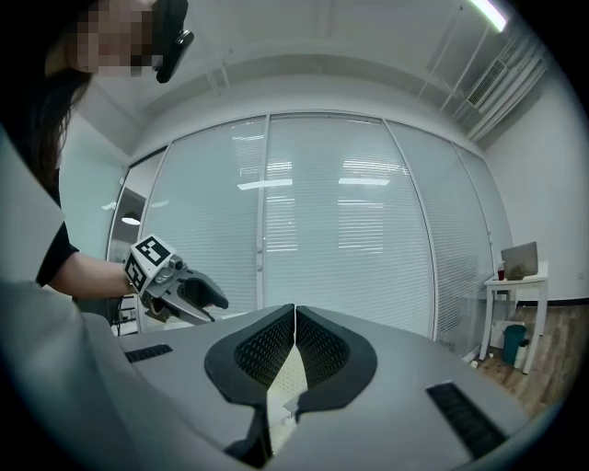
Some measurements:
From the viewpoint of this photo, the surface at <417, 166> is 88.8 centimeters away.
From the viewpoint of this photo, the surface at <398, 168> is 88.2 centimeters away.
From the viewpoint of this photo, the surface at <398, 270> is 71.5 centimeters away.
From the viewpoint of this photo, the surface at <232, 199> is 84.2 centimeters away.
From the viewpoint of this photo, the surface at <336, 132> is 98.0 centimeters away.
From the viewpoint of this photo, the surface at <179, 168> is 93.5 centimeters away.
The surface at <354, 166> sits 88.8 centimeters from the camera.
